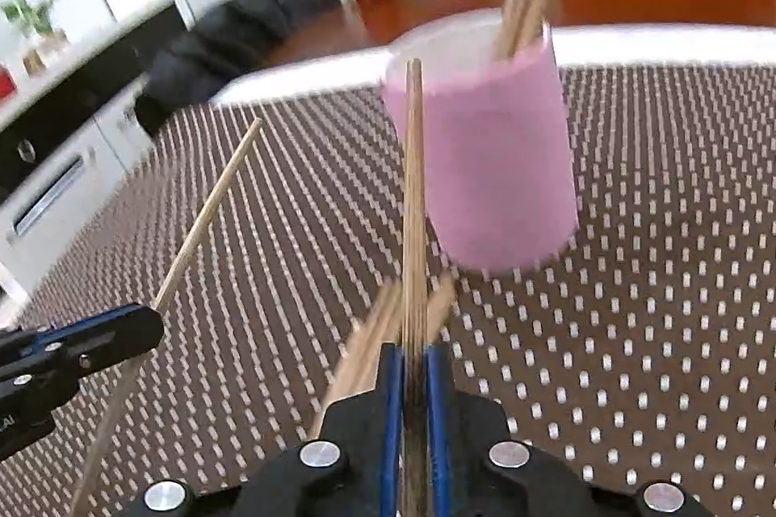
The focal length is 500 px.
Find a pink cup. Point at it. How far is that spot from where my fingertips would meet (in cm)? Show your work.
Where the fingertips would meet: pixel (418, 369), depth ≈ 12.9 cm
Pink cup: pixel (498, 156), depth ≈ 21.0 cm
Forward = object depth - fingertip depth = 21.0 - 12.9 = 8.1 cm
Right of the fingertips ≈ 3.5 cm
Down from the fingertips ≈ -6.9 cm
Total distance = √(forward² + right² + down²) = √(8.1² + 3.5² + (-6.9)²) = 11.2 cm
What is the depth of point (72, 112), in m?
1.023
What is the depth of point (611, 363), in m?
0.195
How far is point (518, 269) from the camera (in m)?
0.253
